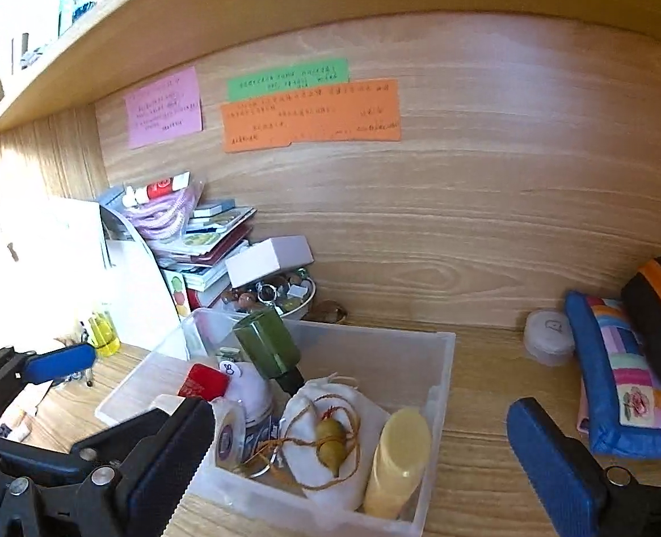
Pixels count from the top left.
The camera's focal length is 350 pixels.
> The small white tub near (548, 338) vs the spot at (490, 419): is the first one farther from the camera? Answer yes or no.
Yes.
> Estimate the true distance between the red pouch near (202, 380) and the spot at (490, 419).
255 mm.
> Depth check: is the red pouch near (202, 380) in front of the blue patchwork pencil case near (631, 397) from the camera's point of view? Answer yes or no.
No.
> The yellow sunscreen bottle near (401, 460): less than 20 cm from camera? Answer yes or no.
Yes.
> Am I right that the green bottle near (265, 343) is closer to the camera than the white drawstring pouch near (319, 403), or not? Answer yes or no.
No.
